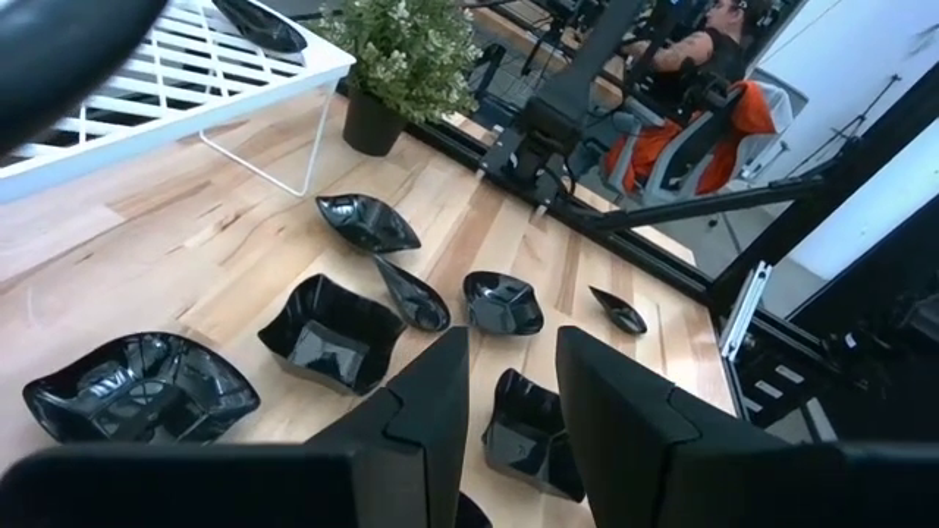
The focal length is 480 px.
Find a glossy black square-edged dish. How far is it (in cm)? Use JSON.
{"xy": [330, 336], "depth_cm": 37.6}
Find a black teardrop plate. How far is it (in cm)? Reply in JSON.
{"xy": [624, 316], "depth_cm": 58.9}
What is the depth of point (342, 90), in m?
0.71
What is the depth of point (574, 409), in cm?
9.3
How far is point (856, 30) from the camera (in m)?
3.29
